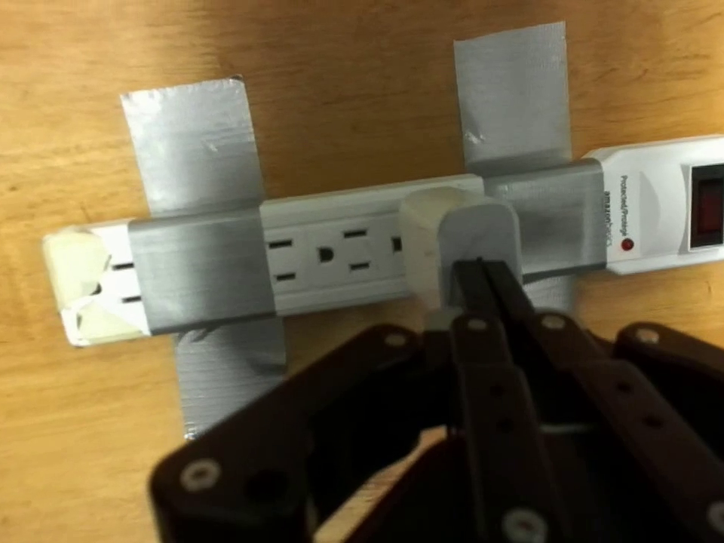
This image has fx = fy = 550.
point x=483, y=164 / the adapter near x=337, y=260 distance	7.8 cm
estimated depth of the adapter near x=337, y=260	21.7 cm
point x=109, y=30–point x=678, y=215 distance	23.3 cm
viewer distance to point x=109, y=30	22.0 cm
shallower of point x=176, y=435 and point x=516, y=289	point x=516, y=289
